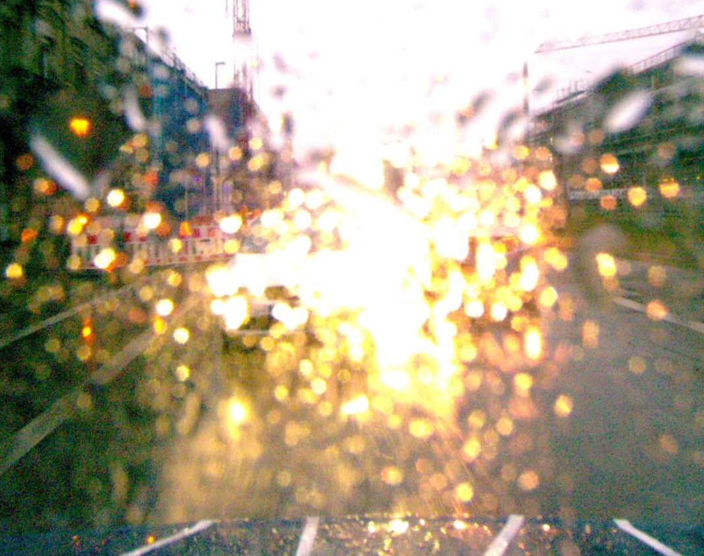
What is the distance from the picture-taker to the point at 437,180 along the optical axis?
56396 millimetres

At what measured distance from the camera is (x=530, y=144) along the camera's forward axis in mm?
31475

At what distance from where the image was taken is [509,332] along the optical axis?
9.86 meters

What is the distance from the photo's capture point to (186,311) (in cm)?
1520

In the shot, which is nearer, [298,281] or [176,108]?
[298,281]

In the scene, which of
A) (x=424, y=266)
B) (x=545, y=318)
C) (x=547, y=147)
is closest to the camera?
(x=545, y=318)

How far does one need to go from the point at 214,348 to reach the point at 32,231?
51.8ft

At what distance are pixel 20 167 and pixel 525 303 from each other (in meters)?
16.7

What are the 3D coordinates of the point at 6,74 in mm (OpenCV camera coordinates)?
(-9719, -5665, 15723)

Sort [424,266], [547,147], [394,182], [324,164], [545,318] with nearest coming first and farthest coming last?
[324,164], [545,318], [424,266], [547,147], [394,182]

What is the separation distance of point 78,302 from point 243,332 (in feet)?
30.8

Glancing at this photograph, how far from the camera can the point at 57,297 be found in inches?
447

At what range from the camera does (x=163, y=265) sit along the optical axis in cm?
1472

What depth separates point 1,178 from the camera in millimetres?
18098

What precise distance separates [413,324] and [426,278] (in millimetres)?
2307

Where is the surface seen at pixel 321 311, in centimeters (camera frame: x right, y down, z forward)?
(-35, 33, 630)

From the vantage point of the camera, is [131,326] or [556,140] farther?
[556,140]

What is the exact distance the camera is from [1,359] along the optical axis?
6.95 meters

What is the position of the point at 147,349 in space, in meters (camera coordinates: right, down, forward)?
(-2.49, 0.84, 7.19)

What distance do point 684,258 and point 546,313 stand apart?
672cm

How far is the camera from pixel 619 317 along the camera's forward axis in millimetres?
8036

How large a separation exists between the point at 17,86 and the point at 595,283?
1739 cm

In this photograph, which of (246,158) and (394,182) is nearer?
(246,158)
